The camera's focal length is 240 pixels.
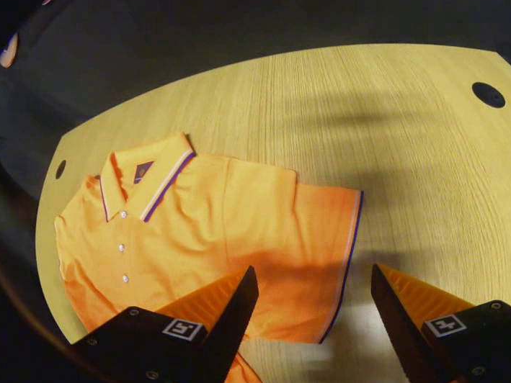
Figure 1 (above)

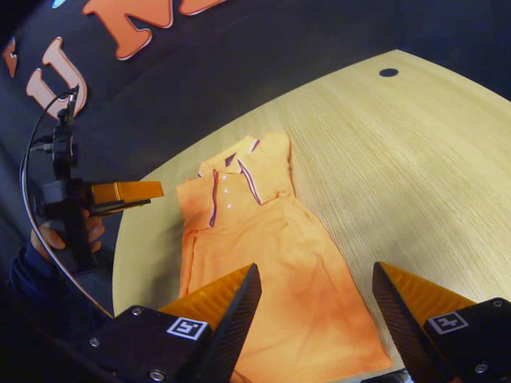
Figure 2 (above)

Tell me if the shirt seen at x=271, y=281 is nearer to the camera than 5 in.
nope
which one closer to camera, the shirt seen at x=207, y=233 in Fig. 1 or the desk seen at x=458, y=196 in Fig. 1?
Going with the desk.
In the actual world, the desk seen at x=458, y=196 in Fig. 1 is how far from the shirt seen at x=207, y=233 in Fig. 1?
About 8.9 in, straight-line.
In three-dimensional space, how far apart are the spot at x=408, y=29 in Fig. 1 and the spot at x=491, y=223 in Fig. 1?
It's about 12.7 in.
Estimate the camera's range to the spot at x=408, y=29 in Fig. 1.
The spot at x=408, y=29 in Fig. 1 sits about 7.9 in away.
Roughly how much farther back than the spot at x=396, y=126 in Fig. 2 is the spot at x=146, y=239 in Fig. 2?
Approximately 8.5 in.
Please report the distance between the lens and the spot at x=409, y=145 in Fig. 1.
The spot at x=409, y=145 in Fig. 1 sits about 6.8 in away.
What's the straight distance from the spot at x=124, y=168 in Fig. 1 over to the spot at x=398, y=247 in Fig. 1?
Somewhere around 13.5 in.
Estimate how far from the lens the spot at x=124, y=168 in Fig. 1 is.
Somewhere near 11.7 in.
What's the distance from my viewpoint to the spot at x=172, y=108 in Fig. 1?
Somewhere near 12.8 in.
